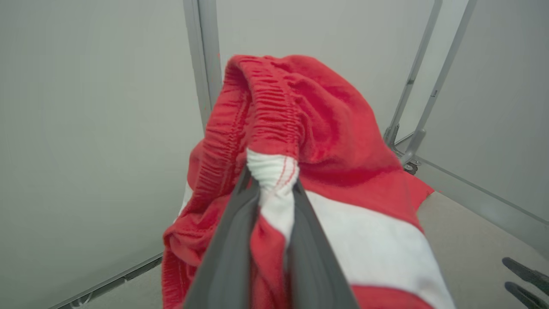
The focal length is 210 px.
Depth to the spot at pixel column 163, row 67, please. Give it in cm. Roughly is fine.
=> Around 44 centimeters
How much more remote from the camera is the spot at pixel column 465, row 142 than the spot at pixel column 167, row 69? Give it in cm. Roughly is fine.
=> Around 43 centimeters
Between the spot at pixel column 417, row 154 and the spot at pixel column 157, row 109, what's closest to the camera?
=> The spot at pixel column 157, row 109
Camera-to-spot at pixel column 322, row 54 range? Give it in cm. Roughly is fine.
=> Around 65 centimeters
From this vantage point, how far off is the spot at pixel column 482, row 65? Give it in cm. Roughly is fine.
=> Around 75 centimeters
What is the true 3D distance from the spot at pixel column 482, row 65 to the spot at pixel column 157, row 109? Give it in cm. Roughly is fine.
=> Around 112 centimeters
Distance between the spot at pixel column 322, row 54 and the spot at pixel column 167, row 69 please
Give it in cm. Roughly is fine.
=> Around 45 centimeters
Not the pixel distance, the real one: how far is the spot at pixel column 417, row 154 from the spot at pixel column 465, row 142? Give it in cm. Roughly is fine.
=> Around 22 centimeters
